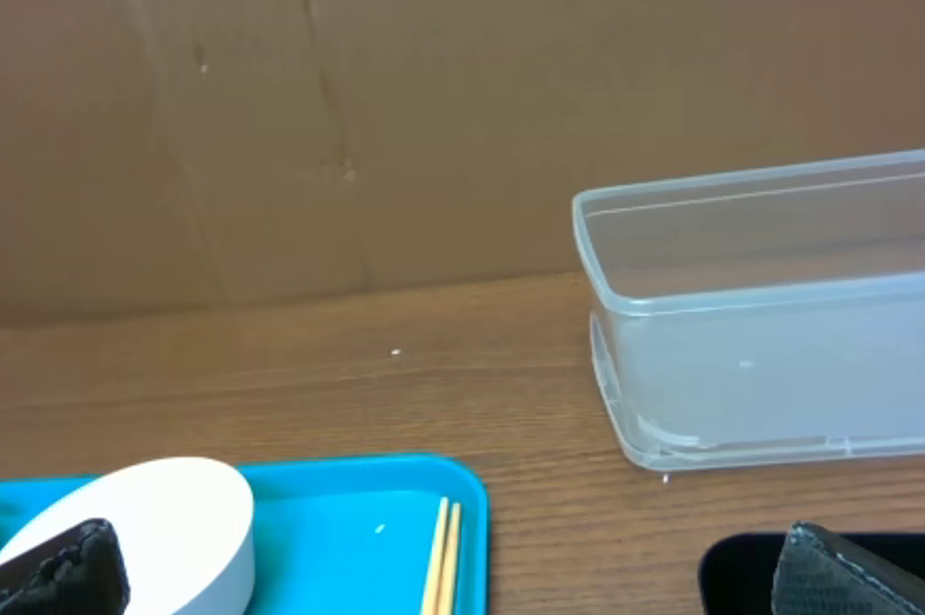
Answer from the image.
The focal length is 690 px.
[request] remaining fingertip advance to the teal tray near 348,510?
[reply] 223 millimeters.
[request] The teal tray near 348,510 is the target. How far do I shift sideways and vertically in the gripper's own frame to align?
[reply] Left by 55 millimeters and down by 187 millimeters.
